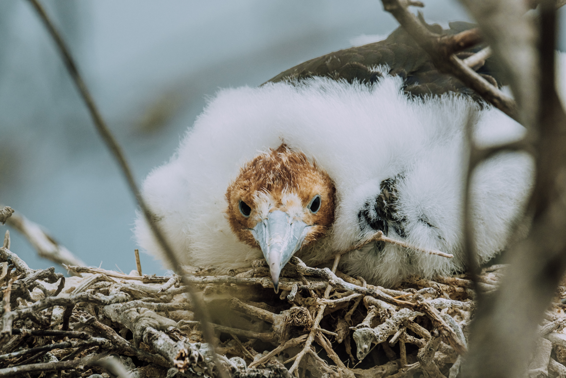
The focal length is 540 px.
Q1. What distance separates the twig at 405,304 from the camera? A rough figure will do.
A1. It's roughly 0.36 meters from the lens.

